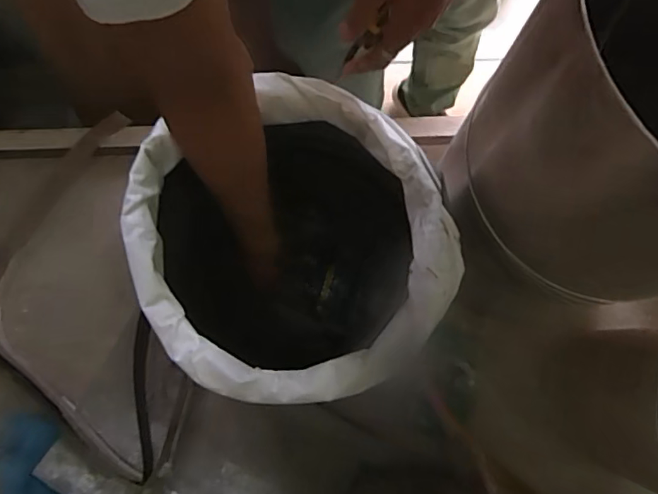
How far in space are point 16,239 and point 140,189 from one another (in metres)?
0.51

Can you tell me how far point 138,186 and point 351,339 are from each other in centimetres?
40.7

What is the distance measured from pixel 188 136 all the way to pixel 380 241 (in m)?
0.41

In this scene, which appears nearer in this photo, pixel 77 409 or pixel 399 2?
pixel 399 2

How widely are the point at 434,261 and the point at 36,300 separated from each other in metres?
0.71

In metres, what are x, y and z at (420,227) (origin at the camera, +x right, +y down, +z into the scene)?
(0.086, -0.018, 0.473)

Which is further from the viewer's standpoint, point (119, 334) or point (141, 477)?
point (119, 334)

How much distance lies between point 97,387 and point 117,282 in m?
0.18

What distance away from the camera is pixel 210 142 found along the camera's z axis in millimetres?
434

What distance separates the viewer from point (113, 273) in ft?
2.87

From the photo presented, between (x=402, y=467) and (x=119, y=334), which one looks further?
(x=119, y=334)

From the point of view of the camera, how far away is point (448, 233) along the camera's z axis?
18.55 inches

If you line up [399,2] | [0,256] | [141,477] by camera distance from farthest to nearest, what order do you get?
[0,256] → [141,477] → [399,2]

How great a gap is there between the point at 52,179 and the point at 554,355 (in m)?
0.89

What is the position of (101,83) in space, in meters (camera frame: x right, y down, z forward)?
(-0.355, -0.256, 0.775)

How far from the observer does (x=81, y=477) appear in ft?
2.60

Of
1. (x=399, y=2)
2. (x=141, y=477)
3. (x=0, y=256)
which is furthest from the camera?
(x=0, y=256)

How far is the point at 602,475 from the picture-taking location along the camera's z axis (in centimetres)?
82.0

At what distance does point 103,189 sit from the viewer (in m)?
0.89

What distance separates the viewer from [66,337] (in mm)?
838

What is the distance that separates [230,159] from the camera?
0.46 meters

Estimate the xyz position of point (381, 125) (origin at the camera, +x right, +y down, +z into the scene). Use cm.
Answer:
(5.2, -11.9, 49.3)

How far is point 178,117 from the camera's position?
15.99 inches
